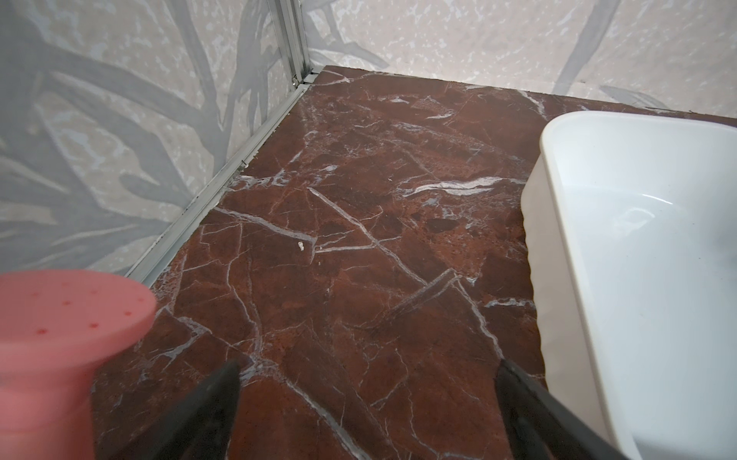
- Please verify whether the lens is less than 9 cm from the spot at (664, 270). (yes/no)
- No
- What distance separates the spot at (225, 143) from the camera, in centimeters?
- About 34.3 cm
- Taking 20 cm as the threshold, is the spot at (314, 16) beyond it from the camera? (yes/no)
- Yes
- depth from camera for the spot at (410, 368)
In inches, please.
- About 6.5 in
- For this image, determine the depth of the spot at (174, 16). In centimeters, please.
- About 25.2 cm
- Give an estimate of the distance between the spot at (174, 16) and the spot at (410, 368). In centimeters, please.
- About 36.3 cm
